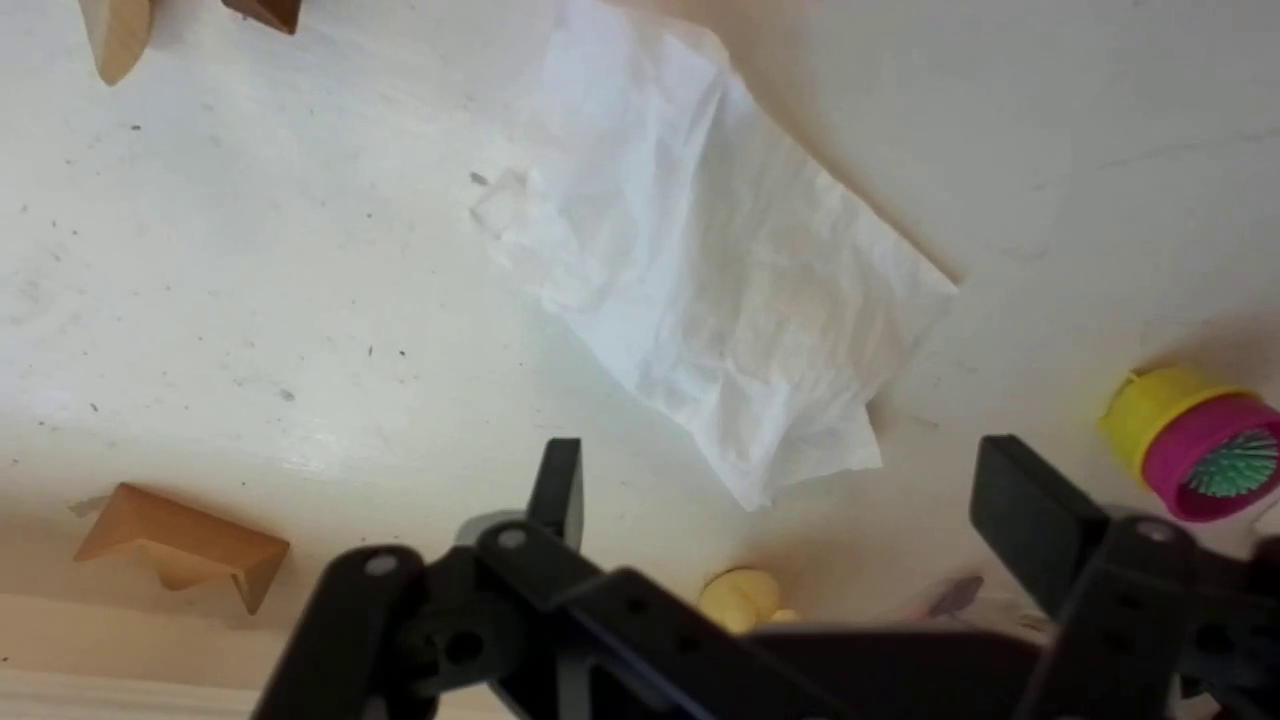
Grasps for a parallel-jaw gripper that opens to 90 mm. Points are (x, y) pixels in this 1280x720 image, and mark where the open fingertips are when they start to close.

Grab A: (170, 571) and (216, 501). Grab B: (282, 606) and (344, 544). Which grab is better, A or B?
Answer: A

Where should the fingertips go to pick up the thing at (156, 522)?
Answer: [[79, 499], [293, 575]]

